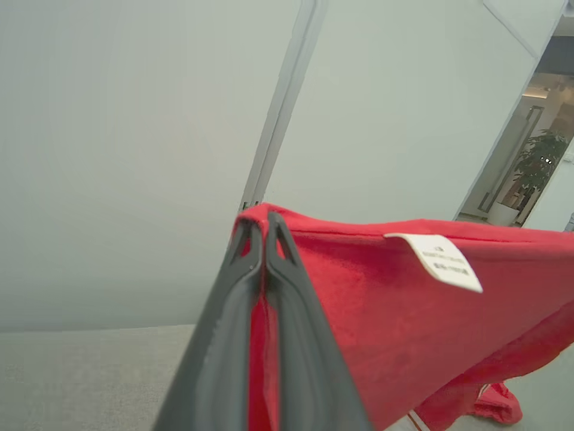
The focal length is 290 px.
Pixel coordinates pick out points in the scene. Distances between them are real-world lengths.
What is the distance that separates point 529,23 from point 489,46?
16.2 centimetres

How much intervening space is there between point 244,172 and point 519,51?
2.898 ft

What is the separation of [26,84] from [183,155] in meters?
0.29

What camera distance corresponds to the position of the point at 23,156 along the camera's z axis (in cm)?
45.5

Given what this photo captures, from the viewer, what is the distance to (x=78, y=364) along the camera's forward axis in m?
0.33

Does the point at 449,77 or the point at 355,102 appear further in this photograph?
the point at 449,77

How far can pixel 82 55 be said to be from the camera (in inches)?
17.25

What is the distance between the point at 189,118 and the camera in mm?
575

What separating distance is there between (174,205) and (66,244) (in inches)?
9.20

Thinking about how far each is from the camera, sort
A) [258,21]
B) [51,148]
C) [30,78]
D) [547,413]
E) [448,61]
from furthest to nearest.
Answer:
[448,61] > [547,413] > [258,21] > [51,148] > [30,78]

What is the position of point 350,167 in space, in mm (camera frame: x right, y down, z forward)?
(176, -138, 852)

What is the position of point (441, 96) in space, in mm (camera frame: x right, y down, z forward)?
(417, -325, 824)

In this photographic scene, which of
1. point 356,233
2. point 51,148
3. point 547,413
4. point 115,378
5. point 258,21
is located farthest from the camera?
point 547,413

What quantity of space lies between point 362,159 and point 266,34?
421mm

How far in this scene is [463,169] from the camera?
40.09 inches

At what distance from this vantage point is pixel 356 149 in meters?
0.81

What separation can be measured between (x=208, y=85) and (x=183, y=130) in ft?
0.34

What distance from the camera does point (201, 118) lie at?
0.59 meters

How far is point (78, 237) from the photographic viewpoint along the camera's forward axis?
55.9 centimetres

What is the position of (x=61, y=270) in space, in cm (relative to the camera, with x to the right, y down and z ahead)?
(-47.9, 12.0, 56.5)

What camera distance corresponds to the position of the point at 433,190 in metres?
1.01

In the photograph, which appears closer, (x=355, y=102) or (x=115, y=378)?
(x=115, y=378)

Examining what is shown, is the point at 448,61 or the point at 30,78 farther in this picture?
the point at 448,61
